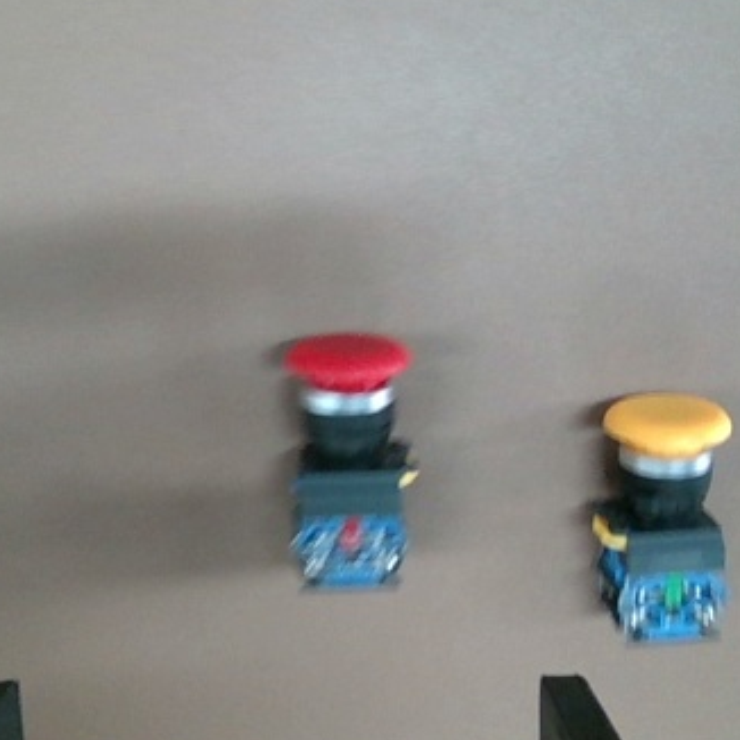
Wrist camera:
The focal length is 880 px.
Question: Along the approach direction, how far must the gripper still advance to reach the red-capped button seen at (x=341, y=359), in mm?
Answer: Roughly 109 millimetres ahead of the tips.

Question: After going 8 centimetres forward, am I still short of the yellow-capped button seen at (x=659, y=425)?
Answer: yes

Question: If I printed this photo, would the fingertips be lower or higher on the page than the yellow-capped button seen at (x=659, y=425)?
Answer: In the photo, the fingertips appear lower than the yellow-capped button seen at (x=659, y=425).

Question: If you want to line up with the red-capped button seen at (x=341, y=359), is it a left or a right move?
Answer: Hmm, right.

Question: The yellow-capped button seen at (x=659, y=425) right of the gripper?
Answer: yes

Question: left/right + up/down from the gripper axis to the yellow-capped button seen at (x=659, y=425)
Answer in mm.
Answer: Go 112 millimetres to the right and 31 millimetres up.

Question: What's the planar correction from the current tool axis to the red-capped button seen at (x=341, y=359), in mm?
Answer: The alignment correction needed for the red-capped button seen at (x=341, y=359) in the gripper frame is 13 millimetres to the right and 52 millimetres up.

